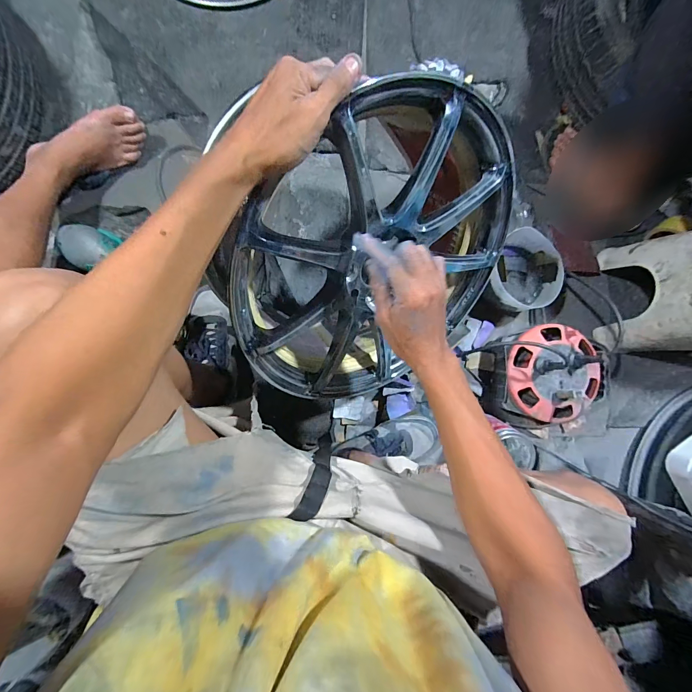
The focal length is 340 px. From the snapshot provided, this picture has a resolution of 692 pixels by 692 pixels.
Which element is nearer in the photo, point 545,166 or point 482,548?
point 482,548

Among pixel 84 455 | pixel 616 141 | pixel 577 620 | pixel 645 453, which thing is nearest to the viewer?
pixel 84 455

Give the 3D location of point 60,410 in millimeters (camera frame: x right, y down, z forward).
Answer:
(-173, 39, 205)

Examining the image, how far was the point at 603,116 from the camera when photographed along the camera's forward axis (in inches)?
25.46

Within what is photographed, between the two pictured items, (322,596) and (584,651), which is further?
(322,596)

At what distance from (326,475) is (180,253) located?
11.76 inches

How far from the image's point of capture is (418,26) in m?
0.774

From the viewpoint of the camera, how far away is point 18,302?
0.242 metres

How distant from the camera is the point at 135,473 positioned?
30.8 cm

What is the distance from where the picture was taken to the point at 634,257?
70.8cm

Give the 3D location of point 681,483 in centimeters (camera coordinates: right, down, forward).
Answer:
(47.5, 19.5, 47.7)

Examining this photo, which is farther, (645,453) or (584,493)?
(645,453)

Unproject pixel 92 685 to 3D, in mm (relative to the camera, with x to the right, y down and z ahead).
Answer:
(-116, 155, 155)

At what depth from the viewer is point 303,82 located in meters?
0.272

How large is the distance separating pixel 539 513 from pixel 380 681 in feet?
0.659

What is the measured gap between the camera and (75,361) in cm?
20.8

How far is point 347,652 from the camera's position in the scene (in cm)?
22.9

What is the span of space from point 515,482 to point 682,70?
65.5 cm

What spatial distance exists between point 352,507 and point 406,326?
0.214m

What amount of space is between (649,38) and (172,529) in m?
0.950

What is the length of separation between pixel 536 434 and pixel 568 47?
32.68 inches

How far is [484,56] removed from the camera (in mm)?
789

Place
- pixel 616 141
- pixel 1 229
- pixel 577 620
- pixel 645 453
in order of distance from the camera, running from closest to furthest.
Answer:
pixel 577 620
pixel 1 229
pixel 616 141
pixel 645 453
